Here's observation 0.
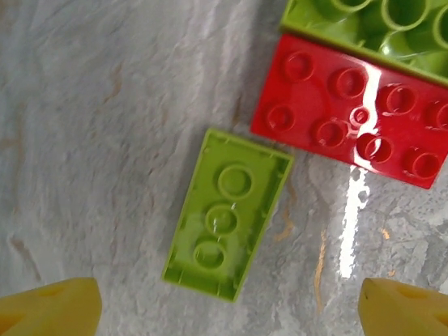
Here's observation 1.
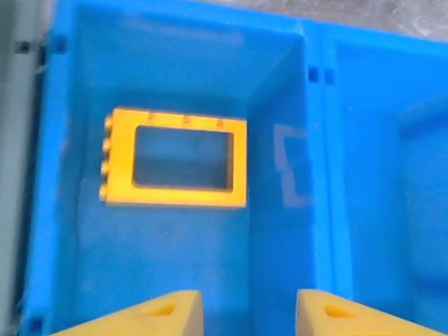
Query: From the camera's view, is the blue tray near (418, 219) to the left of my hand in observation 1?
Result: No
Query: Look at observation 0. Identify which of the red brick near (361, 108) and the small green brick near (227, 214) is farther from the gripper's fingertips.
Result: red brick
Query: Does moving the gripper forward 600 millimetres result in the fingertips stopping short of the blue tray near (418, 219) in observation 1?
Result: No
